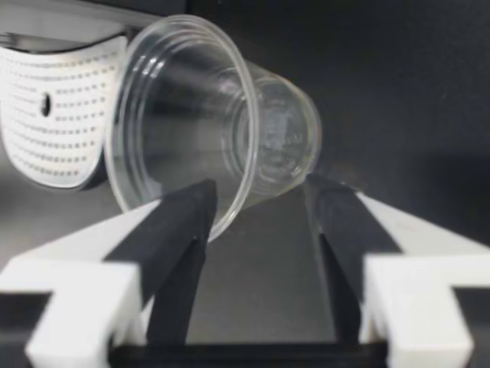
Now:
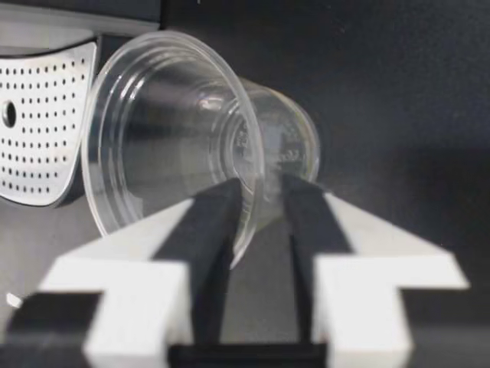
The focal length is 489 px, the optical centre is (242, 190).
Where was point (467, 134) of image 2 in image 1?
[457, 117]
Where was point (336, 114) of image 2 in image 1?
[339, 101]
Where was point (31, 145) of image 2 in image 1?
[64, 132]
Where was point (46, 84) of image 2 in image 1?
[80, 76]
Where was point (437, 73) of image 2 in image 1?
[431, 61]
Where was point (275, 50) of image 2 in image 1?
[286, 43]
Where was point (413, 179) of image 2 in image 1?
[406, 160]
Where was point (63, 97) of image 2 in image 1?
[95, 87]
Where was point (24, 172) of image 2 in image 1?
[56, 157]
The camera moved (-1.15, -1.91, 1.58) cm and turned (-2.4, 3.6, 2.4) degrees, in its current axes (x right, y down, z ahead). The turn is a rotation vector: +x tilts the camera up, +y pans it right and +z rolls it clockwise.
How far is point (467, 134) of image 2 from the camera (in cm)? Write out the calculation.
Same point in image 1: (457, 117)
Lens distortion: small
With the camera's turn undone = (457, 117) rotated by (2.4, -3.6, -2.4) degrees = (419, 90)
Parallax in x = 419 - 467 = -48 px
Pixels from centre = 419 - 242 = 177 px
Depth = (focal length * move right - pixels from centre * move ahead) / parallax = (489 * (-1.15) - 177 * 1.58) / (-48) = (-562.35 - 279.66) / (-48) = -842.01 / (-48) = 17.5 cm
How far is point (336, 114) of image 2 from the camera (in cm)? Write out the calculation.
Same point in image 1: (339, 101)
Lens distortion: small
With the camera's turn undone = (339, 101) rotated by (2.4, -3.6, -2.4) degrees = (304, 77)
Parallax in y = 77 - 114 = -37 px
Pixels from centre = 77 - 190 = -113 px
Depth = (focal length * move down - pixels from centre * move ahead) / parallax = (489 * (-1.91) - (-113) * 1.58) / (-37) = (-933.99 - (-178.54)) / (-37) = -755.45 / (-37) = 20.4 cm
